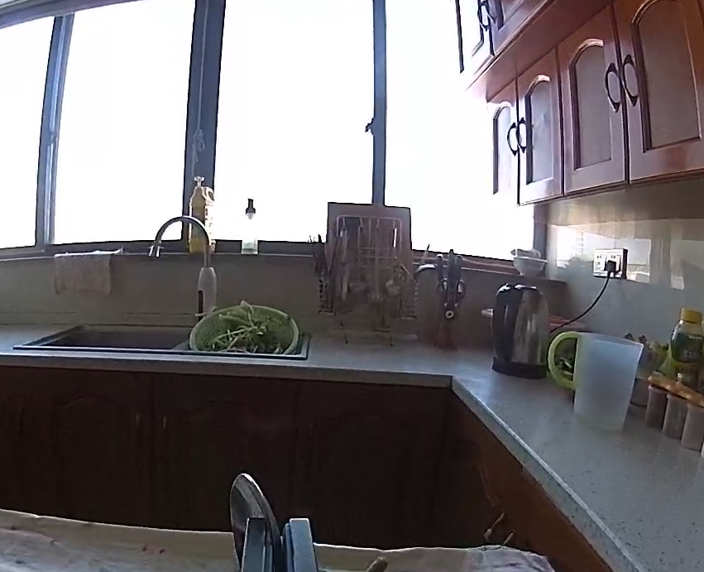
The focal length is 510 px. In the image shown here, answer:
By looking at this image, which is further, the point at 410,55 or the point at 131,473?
the point at 410,55

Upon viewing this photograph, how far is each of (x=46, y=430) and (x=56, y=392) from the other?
115 millimetres

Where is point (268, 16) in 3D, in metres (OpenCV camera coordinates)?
(-0.286, -1.125, 1.870)

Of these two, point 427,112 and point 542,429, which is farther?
point 427,112

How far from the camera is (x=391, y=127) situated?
191.1 cm

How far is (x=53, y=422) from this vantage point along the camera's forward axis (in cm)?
111.4

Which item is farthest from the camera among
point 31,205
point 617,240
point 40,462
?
point 31,205

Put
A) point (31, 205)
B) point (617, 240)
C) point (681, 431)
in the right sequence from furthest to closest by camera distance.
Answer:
point (31, 205)
point (617, 240)
point (681, 431)

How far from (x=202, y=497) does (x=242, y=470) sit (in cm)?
13.3

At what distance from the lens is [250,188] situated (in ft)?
6.11

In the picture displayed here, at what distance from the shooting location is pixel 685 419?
764 millimetres

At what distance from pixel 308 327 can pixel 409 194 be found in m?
0.66

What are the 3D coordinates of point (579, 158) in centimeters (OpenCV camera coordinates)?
(55.7, -33.3, 114.0)

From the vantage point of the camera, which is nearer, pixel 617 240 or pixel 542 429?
pixel 542 429

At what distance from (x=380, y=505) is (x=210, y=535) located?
0.83 metres

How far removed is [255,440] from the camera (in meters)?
1.15

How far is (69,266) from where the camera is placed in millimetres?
1623

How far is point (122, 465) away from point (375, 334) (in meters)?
0.84

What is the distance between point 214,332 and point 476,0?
1373mm

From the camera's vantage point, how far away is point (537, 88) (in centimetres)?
136.0

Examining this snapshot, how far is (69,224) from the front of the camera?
6.043 feet

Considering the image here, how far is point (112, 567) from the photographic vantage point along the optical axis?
38.3 cm

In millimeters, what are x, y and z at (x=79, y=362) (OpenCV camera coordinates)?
(-664, 167, 1115)
